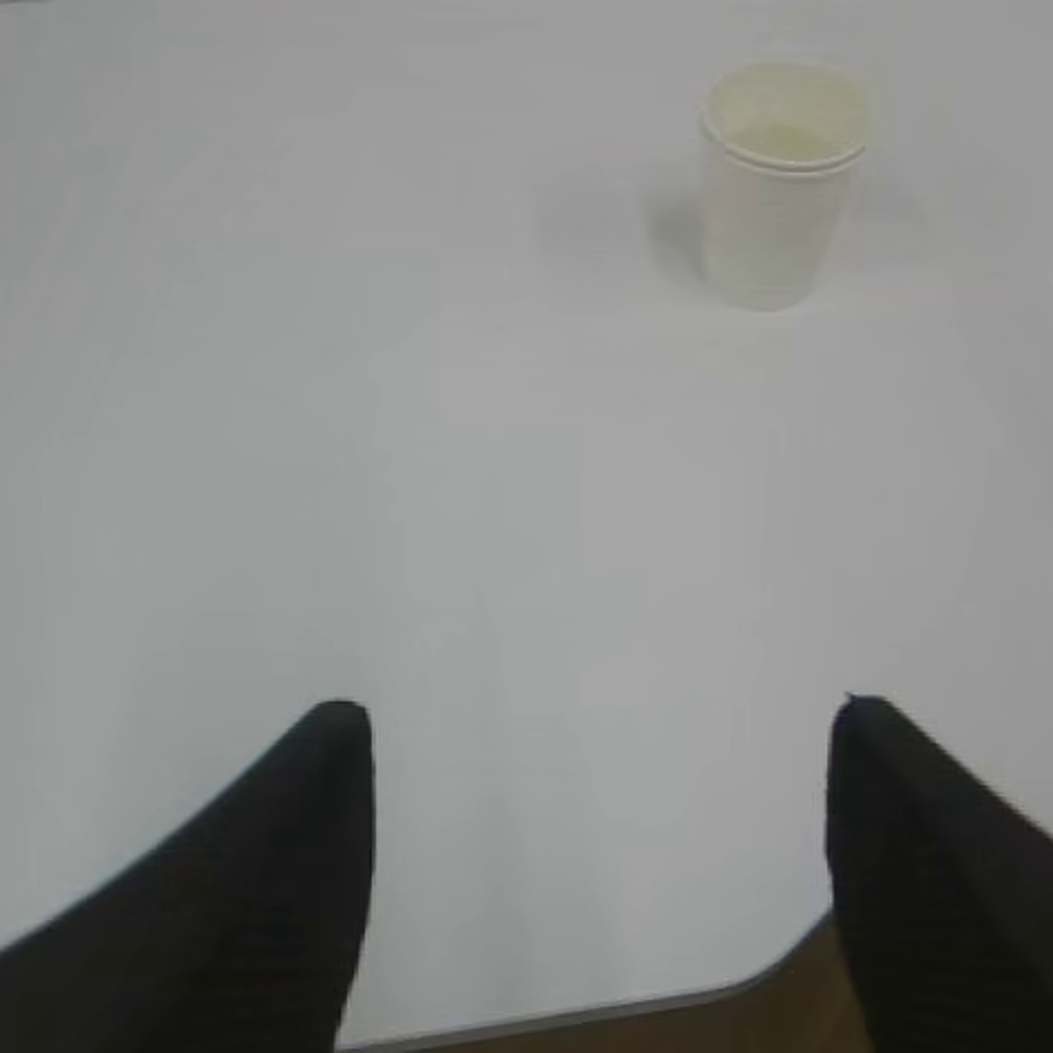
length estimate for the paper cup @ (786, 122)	0.101 metres
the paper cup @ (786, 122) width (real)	0.059 metres
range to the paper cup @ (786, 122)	0.465 metres
